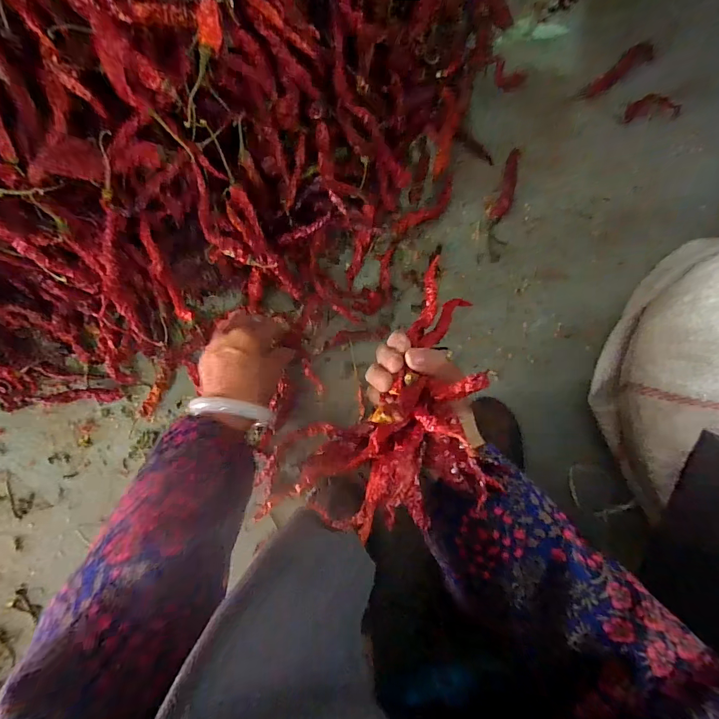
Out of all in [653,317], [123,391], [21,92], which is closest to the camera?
[21,92]

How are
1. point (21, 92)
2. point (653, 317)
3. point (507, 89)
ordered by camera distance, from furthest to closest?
point (507, 89) > point (653, 317) > point (21, 92)

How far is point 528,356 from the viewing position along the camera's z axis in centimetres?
43.9

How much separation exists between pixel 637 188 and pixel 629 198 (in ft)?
0.054

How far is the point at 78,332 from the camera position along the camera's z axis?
40.9cm

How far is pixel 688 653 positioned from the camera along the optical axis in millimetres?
219

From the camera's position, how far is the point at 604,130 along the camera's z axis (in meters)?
0.471

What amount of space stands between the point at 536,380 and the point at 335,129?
0.346 m

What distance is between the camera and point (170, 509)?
24.4 centimetres

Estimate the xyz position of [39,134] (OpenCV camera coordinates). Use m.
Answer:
(-0.246, -0.173, 0.292)

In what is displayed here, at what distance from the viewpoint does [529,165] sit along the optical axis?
0.466 meters

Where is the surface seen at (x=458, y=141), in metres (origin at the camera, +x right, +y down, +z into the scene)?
(0.118, -0.259, 0.450)

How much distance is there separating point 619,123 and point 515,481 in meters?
0.472

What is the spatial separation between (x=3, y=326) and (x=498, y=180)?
576 millimetres

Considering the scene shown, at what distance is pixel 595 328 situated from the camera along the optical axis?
0.438 metres

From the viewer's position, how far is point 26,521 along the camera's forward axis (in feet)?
1.358

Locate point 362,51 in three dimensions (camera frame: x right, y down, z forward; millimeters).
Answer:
(3, -300, 369)

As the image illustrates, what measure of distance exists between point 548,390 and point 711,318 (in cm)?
16.9

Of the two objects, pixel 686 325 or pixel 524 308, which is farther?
pixel 524 308

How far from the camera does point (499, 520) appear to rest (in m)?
0.270

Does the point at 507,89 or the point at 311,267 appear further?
the point at 507,89

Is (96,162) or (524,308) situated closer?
(96,162)

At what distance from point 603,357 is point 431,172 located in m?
0.280
